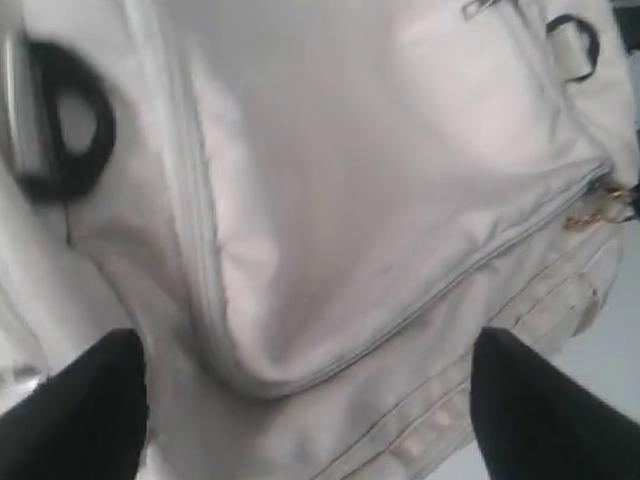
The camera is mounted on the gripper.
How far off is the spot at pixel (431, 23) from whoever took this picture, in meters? The depth is 0.413 meters.
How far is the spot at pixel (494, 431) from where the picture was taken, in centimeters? Looks like 11.0 centimeters.
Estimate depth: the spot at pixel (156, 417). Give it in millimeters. 185 millimeters or so.
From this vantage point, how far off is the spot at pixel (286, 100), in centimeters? 32.8 centimeters from the camera.
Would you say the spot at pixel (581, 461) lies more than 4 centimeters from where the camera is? yes
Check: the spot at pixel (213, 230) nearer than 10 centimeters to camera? no
